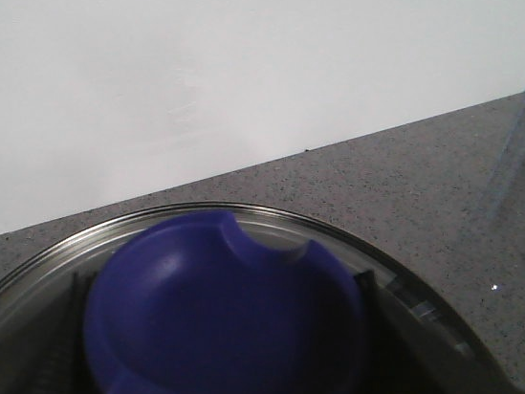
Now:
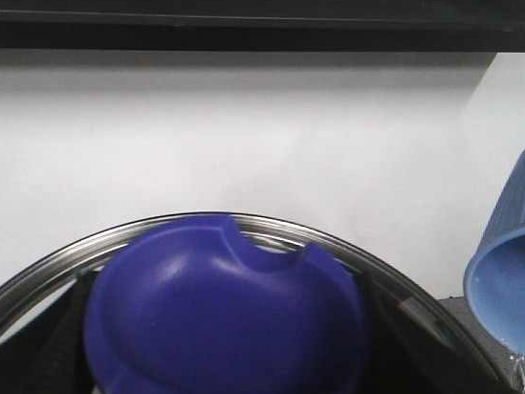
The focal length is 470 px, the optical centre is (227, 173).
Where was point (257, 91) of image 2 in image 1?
out of view
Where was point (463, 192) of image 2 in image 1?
[308, 16]
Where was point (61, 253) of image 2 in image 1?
moved
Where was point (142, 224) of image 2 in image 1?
moved
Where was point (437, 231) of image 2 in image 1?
[282, 71]
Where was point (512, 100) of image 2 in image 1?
out of view
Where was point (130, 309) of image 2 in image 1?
on the gripper
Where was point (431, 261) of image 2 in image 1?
[280, 109]
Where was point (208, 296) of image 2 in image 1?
moved
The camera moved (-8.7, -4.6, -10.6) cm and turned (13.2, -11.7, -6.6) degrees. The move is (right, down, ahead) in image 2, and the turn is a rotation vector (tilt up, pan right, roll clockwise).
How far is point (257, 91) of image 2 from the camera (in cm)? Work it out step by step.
Same point in image 1: out of view, so can't triangulate
Depth by eye ≈ 39.7 cm
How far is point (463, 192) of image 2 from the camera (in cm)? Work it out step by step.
Same point in image 1: (308, 16)
Lens distortion: small
Corrected for the turn = (308, 16) rotated by (-13.2, 11.7, 6.6) degrees = (418, 140)
Shift in y = 140 - 192 = -52 px
Pixels from centre = 140 - 173 = -33 px
Depth = (focal length × move down - pixels from centre × move ahead) / shift = (470 × (-4.6) - (-33) × (-10.6)) / (-52) = (-2162 - 349.8) / (-52) = -2511.8 / (-52) = 48.3 cm
